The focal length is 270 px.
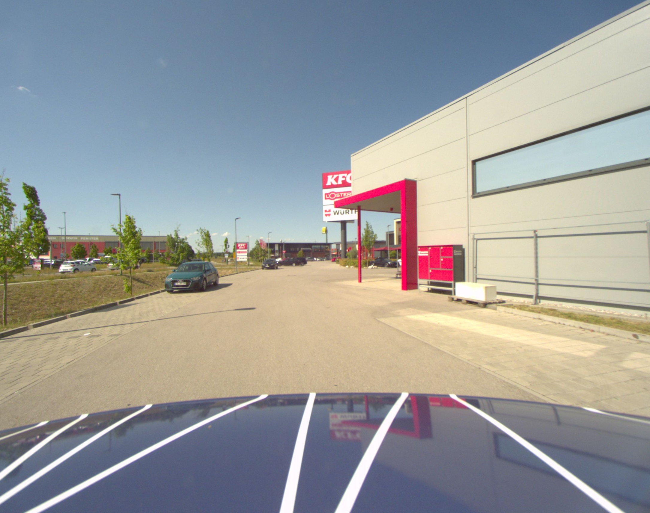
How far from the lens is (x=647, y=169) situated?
5982 millimetres

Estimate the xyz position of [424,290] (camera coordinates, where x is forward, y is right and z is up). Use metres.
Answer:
(10.81, 3.87, -1.34)

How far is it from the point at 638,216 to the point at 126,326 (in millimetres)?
12085

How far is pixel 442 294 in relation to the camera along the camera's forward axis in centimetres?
1019

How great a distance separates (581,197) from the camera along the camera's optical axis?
6882 millimetres

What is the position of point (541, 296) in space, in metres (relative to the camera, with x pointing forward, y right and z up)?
(7.58, 5.78, -1.08)

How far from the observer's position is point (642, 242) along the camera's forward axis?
20.0 feet

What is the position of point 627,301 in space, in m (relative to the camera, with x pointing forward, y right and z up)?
(6.30, 6.61, -0.99)

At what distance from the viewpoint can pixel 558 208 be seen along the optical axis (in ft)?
23.9

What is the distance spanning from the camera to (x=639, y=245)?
6140 mm

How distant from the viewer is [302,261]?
5524 centimetres

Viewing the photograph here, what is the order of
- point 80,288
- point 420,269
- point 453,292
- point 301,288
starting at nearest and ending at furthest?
1. point 453,292
2. point 420,269
3. point 301,288
4. point 80,288

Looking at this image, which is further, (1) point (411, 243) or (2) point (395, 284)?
(2) point (395, 284)

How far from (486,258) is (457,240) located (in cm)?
116

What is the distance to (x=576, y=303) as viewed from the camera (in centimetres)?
701

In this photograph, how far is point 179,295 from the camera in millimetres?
12532

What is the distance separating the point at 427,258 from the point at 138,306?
10617 mm

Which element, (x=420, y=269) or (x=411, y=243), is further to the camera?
(x=411, y=243)

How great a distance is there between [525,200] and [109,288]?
962 inches

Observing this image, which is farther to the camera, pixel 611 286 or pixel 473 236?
pixel 473 236

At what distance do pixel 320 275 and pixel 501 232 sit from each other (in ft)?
51.5

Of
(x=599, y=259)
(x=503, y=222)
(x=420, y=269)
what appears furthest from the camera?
(x=420, y=269)

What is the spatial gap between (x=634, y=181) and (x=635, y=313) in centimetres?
285
